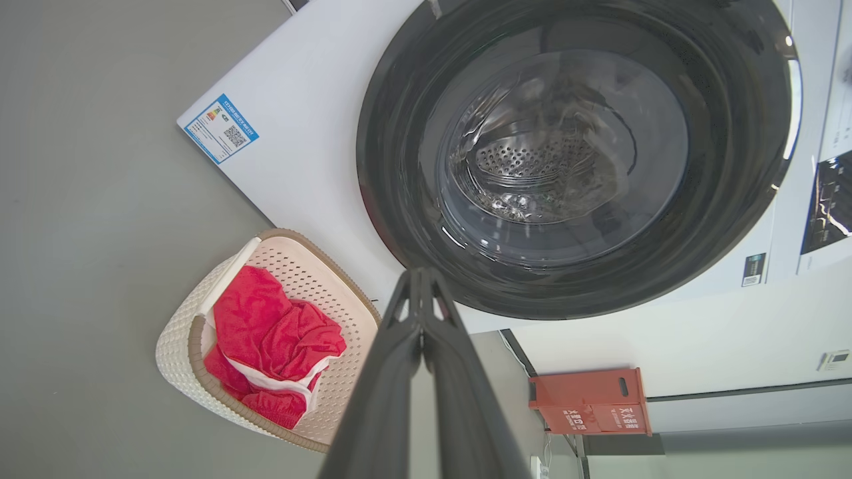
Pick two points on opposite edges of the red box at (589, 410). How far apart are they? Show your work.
Physical size ≈ 32.3 cm
Endpoints: (588, 370), (591, 434)
Apparent size = sqrt((591 - 588)^2 + (434 - 370)^2) = 64 px
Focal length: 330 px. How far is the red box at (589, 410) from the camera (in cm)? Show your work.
Distance from the camera = focal length * physical size / apparent size = 330 * 32.3 / 64 = 166.5 cm
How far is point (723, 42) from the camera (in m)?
0.270
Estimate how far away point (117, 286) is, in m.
0.394
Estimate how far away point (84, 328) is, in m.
0.356
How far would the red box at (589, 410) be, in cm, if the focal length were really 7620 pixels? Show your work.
Distance from the camera = focal length * physical size / apparent size = 7620 * 32.3 / 64 = 3845.7 cm
